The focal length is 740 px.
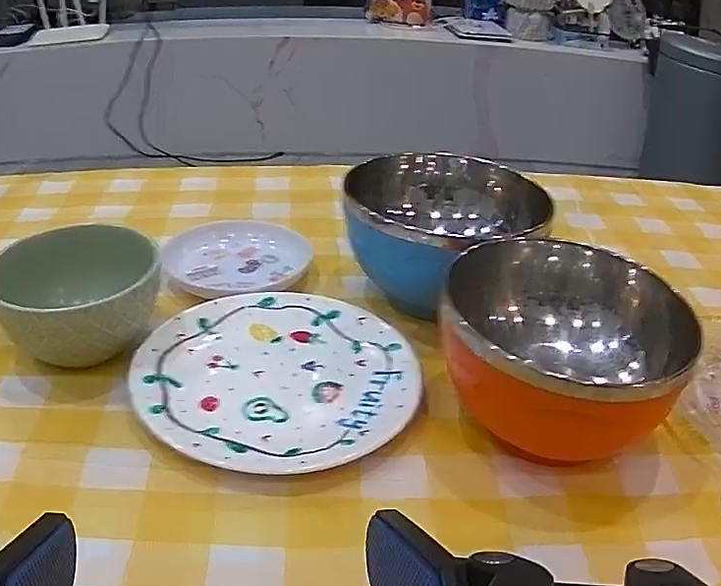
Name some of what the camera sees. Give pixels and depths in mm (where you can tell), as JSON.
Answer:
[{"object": "large painted white plate", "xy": [276, 380], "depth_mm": 359}, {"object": "small white plate", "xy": [239, 260], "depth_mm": 466}, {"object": "green bowl", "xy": [75, 294]}, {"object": "blue steel bowl", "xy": [443, 232]}, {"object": "orange steel bowl", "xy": [571, 350], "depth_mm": 348}]

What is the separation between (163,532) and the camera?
0.904ft

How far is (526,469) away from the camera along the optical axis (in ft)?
1.059

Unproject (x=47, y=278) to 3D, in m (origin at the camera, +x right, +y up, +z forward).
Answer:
(-0.173, 0.010, 0.383)

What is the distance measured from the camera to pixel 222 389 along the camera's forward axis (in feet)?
1.148

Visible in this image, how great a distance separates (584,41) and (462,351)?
1.691m

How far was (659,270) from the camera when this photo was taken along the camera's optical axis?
1.654 feet

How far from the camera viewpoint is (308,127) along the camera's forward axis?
1724mm

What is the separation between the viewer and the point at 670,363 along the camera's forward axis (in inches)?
12.47

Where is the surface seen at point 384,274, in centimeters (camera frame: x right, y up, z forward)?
(1.3, 1.0, 40.0)

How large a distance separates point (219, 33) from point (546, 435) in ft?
5.004

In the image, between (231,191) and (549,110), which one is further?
(549,110)

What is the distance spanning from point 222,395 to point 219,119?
1443mm

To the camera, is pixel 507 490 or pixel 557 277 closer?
pixel 507 490

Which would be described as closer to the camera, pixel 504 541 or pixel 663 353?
pixel 504 541

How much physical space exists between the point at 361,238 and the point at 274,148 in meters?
1.396

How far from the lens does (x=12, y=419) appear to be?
0.325 meters

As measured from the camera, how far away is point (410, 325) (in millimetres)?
417
